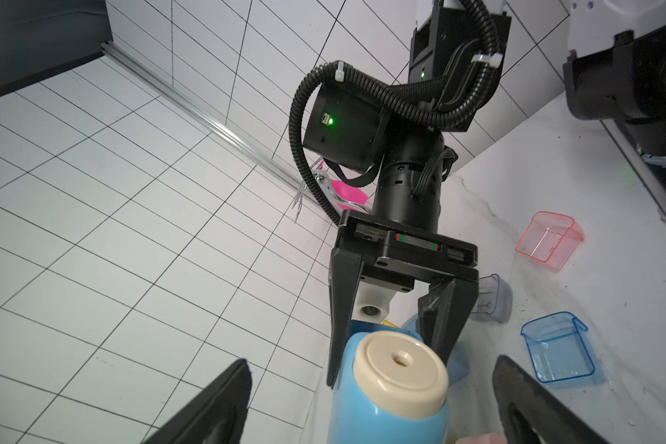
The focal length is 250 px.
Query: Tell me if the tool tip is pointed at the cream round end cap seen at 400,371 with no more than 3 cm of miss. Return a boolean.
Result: true
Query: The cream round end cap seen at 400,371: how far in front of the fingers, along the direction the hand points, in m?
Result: In the gripper's forward direction, the gap from the tips to the cream round end cap seen at 400,371 measures 0.006 m.
